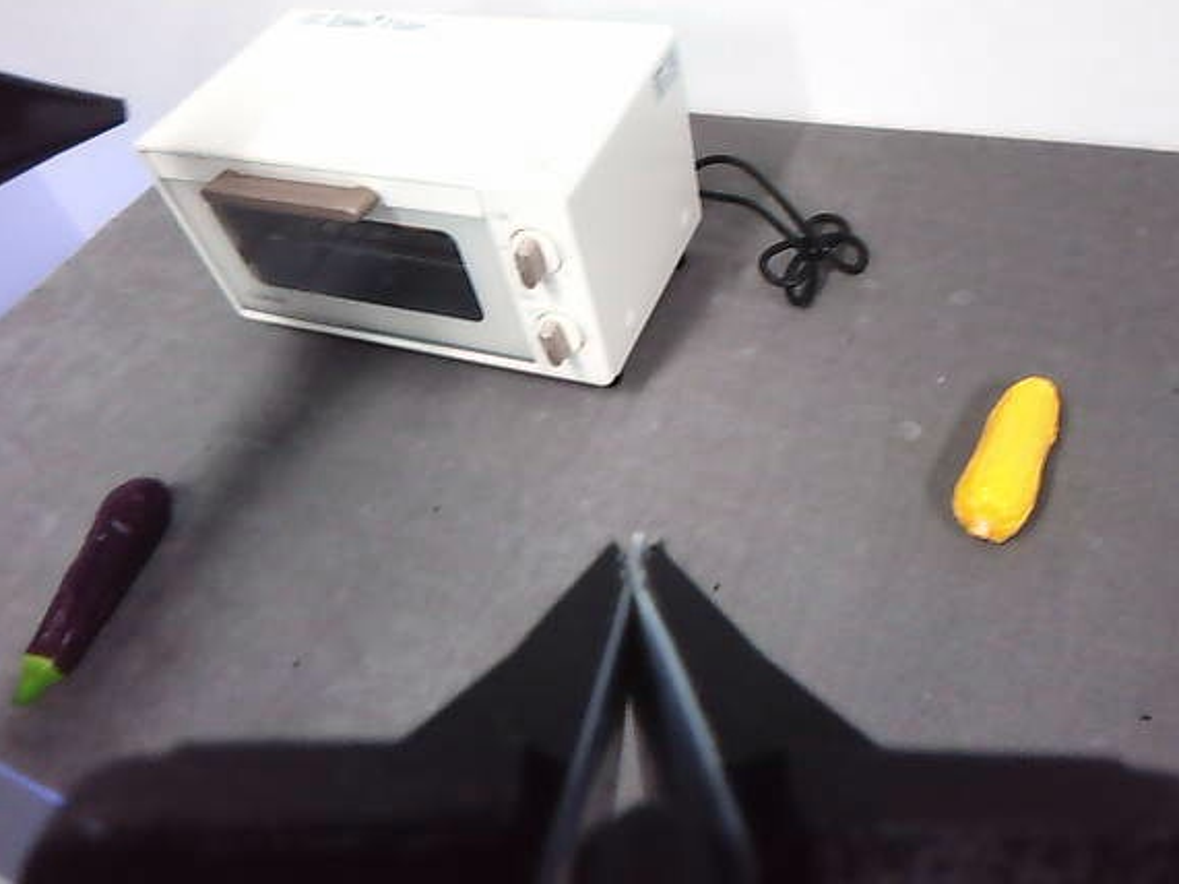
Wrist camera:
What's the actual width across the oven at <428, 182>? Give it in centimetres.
About 26.7 centimetres.
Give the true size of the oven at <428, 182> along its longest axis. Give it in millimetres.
I'd guess 426 millimetres.
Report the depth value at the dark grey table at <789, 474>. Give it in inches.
Estimated at 25.8 inches.
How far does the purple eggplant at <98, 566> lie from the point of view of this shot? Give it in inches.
25.4 inches.
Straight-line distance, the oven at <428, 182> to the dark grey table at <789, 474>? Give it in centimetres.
Roughly 31.5 centimetres.
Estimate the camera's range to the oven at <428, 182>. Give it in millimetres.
It's about 603 millimetres away.
